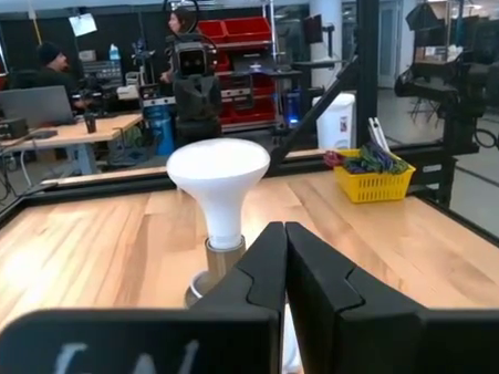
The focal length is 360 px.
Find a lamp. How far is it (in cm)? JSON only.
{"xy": [218, 187], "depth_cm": 29.5}
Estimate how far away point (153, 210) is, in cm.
65.3
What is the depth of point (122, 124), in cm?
205.2
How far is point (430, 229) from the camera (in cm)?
51.0
